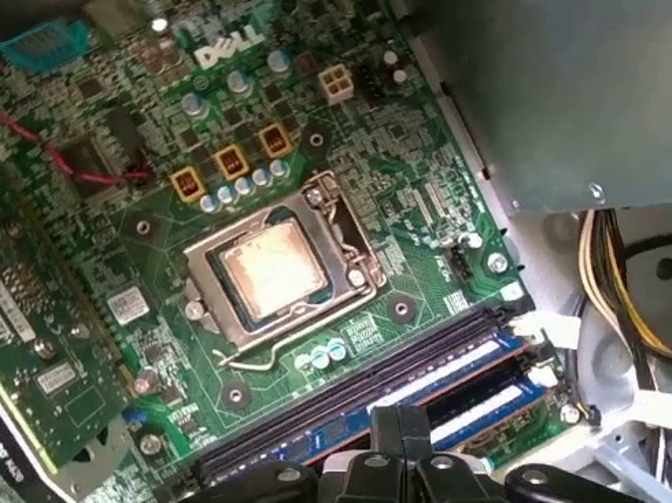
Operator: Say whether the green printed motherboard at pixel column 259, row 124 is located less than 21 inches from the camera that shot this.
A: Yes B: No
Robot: A
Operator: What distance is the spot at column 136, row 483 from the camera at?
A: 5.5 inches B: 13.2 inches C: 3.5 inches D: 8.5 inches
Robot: D
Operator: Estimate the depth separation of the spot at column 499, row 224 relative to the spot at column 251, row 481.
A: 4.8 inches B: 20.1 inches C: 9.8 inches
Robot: A
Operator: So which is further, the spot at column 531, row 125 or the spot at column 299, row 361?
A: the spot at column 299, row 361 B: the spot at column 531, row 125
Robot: A
